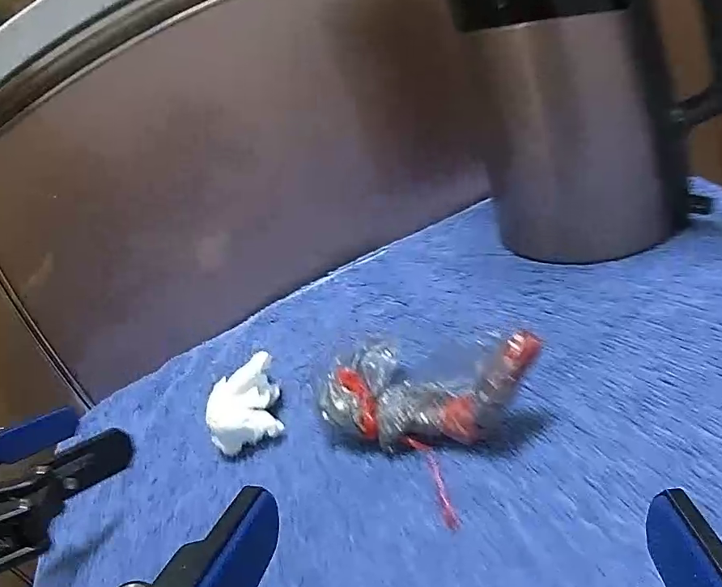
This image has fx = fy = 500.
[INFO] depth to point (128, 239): 38.6 cm
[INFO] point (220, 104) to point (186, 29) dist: 7.2 cm
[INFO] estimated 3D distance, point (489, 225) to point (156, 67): 30.4 cm
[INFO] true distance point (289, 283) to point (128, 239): 15.1 cm
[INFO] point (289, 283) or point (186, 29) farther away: point (289, 283)
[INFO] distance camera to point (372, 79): 40.4 cm
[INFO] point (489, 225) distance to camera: 40.1 cm
